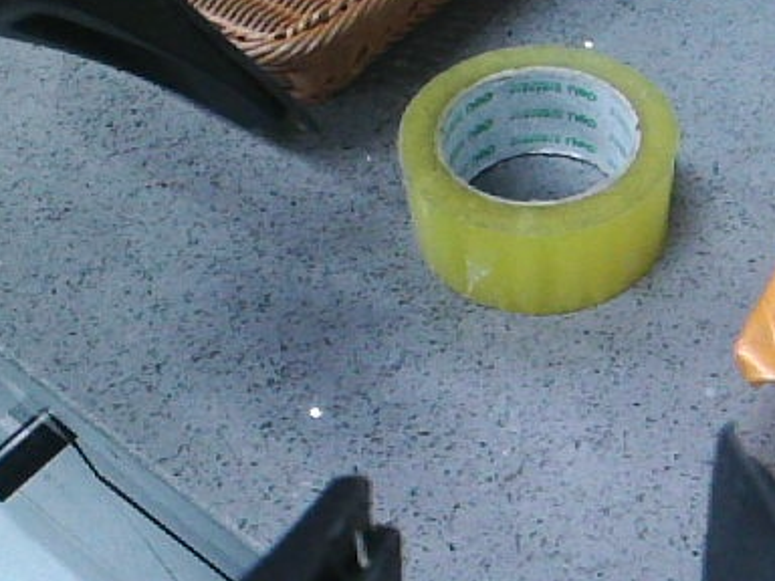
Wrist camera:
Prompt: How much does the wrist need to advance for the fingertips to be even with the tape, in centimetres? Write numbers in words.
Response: twenty-five centimetres

